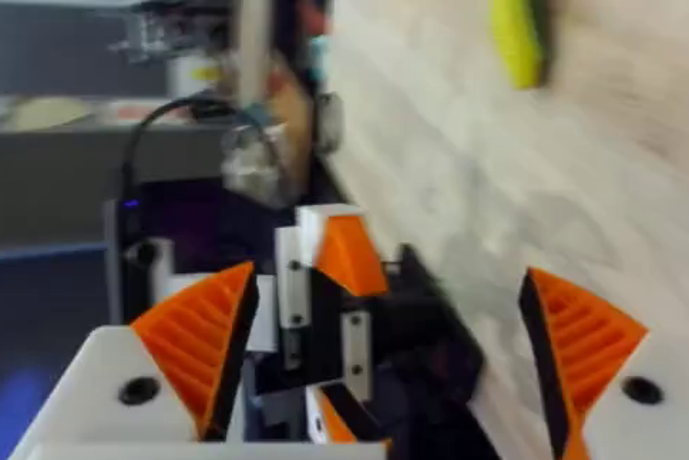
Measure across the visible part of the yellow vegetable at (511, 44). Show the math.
True size ≈ 2.8 cm
Endpoints: (497, 48), (537, 38)
Apparent size = √((537 - 497)² + (48 - 38)²) = 41 px
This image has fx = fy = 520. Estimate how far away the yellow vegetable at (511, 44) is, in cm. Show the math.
Depth = focal length · true size / apparent size = 520 · 2.8 / 41 = 35.5 cm
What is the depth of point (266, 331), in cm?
39.3
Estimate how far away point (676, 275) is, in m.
0.294
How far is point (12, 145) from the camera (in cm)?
300.9
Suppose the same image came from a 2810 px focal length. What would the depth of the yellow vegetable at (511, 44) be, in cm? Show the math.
Depth = focal length · true size / apparent size = 2810 · 2.8 / 41 = 191.9 cm
